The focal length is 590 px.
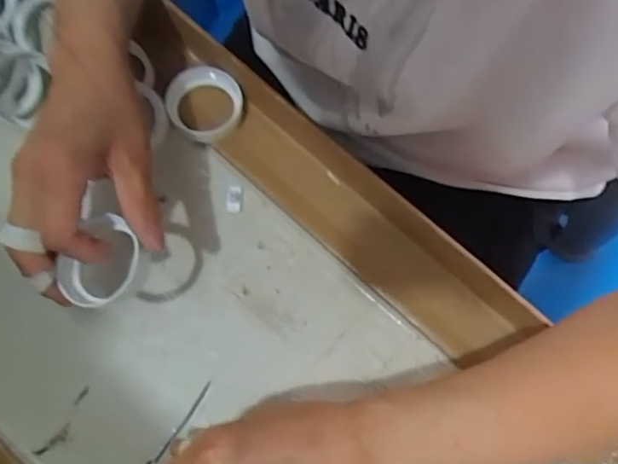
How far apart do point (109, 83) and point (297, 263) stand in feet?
0.55

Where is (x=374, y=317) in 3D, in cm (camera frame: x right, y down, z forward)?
(4.6, 5.9, 40.8)

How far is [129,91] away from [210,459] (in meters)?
0.21

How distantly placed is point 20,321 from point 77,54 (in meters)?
0.18

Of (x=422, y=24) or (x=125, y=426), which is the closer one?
(x=422, y=24)

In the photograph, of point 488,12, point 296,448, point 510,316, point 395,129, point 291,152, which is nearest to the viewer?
point 488,12

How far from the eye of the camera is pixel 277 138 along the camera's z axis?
442 millimetres

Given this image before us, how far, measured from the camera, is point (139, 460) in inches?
14.94

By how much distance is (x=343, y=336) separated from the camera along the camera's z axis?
0.41m

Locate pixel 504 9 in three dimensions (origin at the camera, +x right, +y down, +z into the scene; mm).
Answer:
(78, -89, 234)

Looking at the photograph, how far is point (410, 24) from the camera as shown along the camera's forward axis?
0.28 meters

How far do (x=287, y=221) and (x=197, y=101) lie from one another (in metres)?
0.12

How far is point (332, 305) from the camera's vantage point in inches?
16.17

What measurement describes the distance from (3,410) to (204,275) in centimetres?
14.8

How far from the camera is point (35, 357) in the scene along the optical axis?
393 mm

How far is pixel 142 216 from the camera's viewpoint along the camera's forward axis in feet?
1.11

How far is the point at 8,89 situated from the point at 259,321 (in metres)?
0.26

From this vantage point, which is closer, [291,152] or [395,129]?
[395,129]

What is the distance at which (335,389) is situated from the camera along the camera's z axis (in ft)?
1.29

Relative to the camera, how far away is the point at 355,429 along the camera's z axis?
1.012 ft

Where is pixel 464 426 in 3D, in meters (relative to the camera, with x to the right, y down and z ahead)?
(0.078, 0.098, 0.293)

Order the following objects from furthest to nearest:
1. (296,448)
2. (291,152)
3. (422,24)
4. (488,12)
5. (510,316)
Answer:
(291,152)
(510,316)
(296,448)
(422,24)
(488,12)

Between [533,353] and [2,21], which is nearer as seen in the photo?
[533,353]
